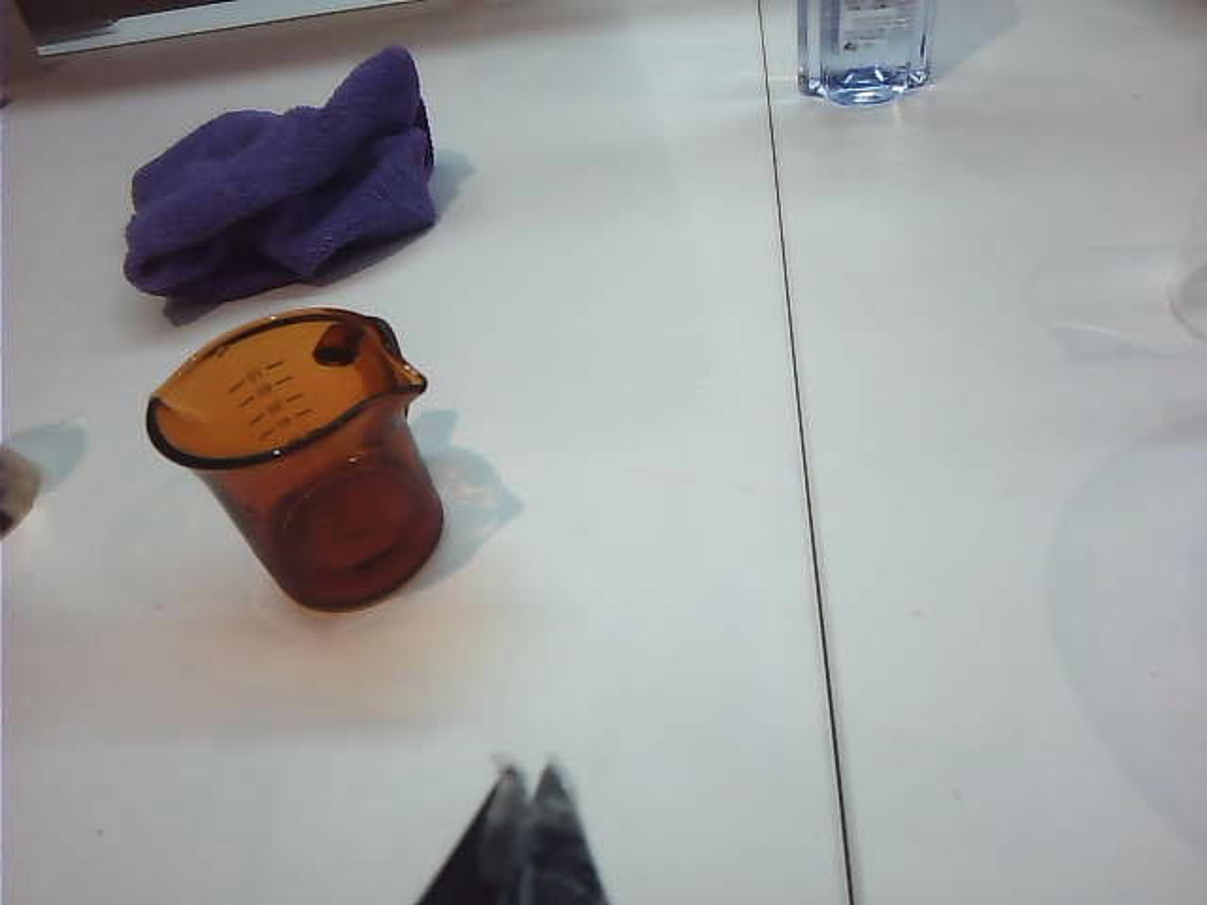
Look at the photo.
width of the small amber measuring cup at (298, 459) in scene:
2.3 inches
the small amber measuring cup at (298, 459) span:
3.2 inches
closest to lens, the purple cloth at (285, 185) or the white table at (623, 568):
the white table
the purple cloth at (285, 185) width, estimated:
5.3 inches
